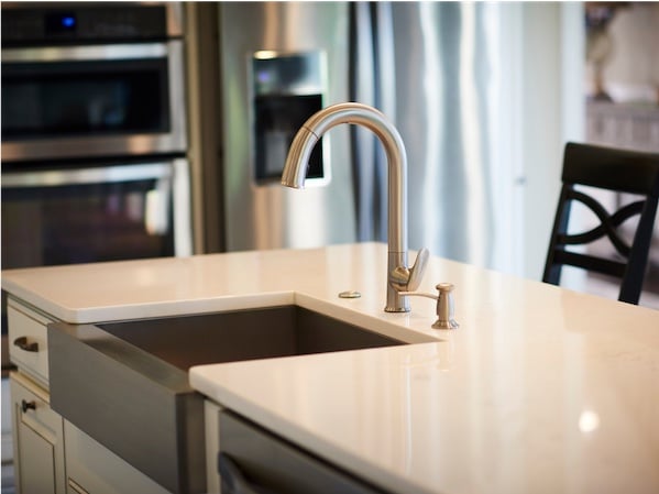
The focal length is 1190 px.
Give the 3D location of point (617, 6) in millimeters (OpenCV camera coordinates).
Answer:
(1897, -1586, 7839)

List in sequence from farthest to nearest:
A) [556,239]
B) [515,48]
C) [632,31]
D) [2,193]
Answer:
[632,31] → [515,48] → [2,193] → [556,239]

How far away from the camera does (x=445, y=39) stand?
4.08 meters

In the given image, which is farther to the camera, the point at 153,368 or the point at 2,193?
the point at 2,193

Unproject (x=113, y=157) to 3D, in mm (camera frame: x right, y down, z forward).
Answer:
(-696, -288, 3846)

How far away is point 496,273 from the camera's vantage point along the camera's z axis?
2392mm

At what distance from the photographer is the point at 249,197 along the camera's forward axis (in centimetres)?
386

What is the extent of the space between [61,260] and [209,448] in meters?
2.30

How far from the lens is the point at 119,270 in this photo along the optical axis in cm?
251

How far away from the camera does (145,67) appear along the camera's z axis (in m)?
3.79

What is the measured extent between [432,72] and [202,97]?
802 millimetres

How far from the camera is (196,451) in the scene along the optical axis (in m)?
1.57

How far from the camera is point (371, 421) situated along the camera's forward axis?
4.42 ft

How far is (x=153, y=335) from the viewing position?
7.02 ft

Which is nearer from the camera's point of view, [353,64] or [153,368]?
[153,368]

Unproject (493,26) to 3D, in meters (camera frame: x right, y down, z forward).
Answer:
(0.57, -0.77, 4.17)

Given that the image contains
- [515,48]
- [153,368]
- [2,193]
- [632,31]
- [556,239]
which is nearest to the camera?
[153,368]

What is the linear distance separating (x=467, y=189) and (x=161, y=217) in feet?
3.60

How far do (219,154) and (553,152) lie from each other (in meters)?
1.42

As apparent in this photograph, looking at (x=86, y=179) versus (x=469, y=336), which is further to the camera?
(x=86, y=179)

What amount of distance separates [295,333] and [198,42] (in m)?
1.83

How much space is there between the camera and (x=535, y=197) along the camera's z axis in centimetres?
455

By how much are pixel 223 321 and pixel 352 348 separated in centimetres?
27
